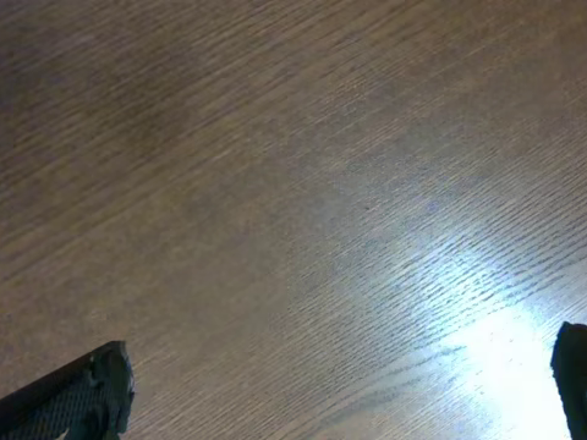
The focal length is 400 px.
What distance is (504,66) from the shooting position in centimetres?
19.7

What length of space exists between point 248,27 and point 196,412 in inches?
7.55

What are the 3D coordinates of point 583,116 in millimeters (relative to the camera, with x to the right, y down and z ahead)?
(163, -58, 208)

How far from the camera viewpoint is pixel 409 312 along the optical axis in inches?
8.51

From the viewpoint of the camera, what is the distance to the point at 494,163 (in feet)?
0.68

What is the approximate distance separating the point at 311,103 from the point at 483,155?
9.7 centimetres

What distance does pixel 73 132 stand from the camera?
0.18 m

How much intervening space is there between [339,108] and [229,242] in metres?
0.08

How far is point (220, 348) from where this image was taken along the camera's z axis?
0.674ft

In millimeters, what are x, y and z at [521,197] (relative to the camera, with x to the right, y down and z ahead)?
(128, -13, 212)

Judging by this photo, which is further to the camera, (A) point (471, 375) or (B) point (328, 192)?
(A) point (471, 375)

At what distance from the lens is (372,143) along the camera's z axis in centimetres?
19.6

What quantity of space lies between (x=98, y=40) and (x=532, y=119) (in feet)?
0.70

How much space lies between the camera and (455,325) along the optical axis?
0.22 metres

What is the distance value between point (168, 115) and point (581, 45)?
21.7 cm

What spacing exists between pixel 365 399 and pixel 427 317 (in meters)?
0.06

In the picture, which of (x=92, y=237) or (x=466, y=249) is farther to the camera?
(x=466, y=249)

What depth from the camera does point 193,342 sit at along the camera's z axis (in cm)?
20.3

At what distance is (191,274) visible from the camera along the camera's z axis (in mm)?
196

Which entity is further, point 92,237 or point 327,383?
point 327,383

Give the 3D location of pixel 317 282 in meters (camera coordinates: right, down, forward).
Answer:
(0.013, 0.033, 0.206)
